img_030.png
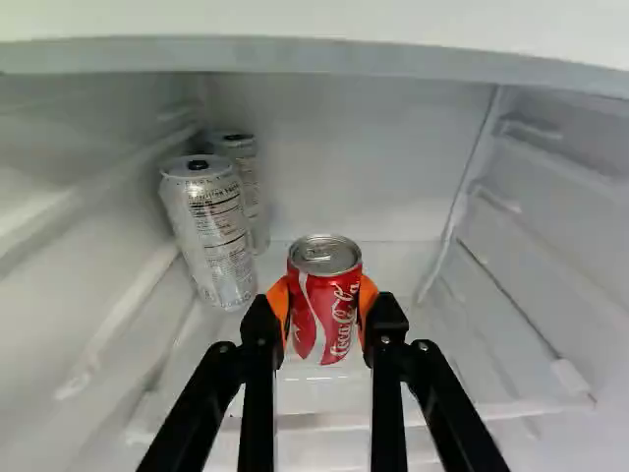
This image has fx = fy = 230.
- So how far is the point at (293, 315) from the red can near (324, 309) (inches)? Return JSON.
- {"result_in": 1}
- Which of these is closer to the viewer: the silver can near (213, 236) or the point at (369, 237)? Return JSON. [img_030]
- {"result": "silver can near (213, 236)"}
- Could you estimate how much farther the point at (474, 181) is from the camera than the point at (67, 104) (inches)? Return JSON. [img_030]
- {"result_in": 9}
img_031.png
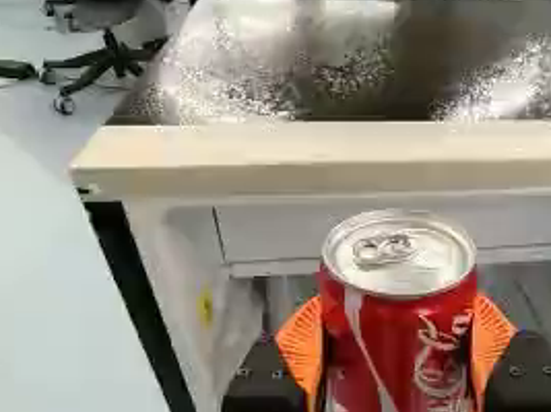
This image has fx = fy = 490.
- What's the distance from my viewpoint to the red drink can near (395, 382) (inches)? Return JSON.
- {"result_in": 7}
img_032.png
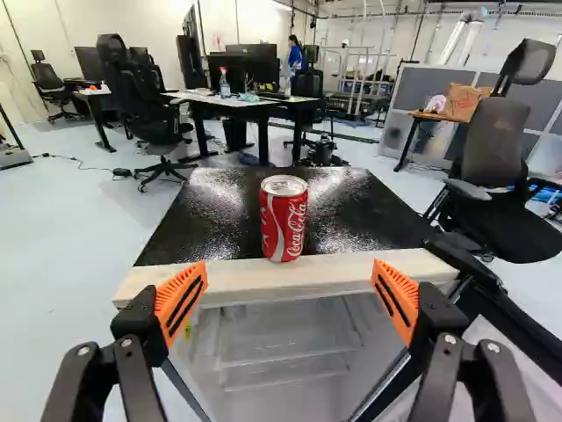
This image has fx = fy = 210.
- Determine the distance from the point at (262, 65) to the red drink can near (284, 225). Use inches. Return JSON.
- {"result_in": 89}
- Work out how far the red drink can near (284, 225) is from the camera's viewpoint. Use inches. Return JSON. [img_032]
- {"result_in": 10}
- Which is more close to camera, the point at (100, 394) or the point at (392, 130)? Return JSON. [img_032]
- {"result": "point at (100, 394)"}
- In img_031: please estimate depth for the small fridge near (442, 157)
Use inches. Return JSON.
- {"result_in": 11}
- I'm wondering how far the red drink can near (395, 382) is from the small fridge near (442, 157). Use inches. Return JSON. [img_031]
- {"result_in": 6}
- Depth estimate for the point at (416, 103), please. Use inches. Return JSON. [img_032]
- {"result_in": 109}
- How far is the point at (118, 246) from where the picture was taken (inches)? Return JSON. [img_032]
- {"result_in": 55}
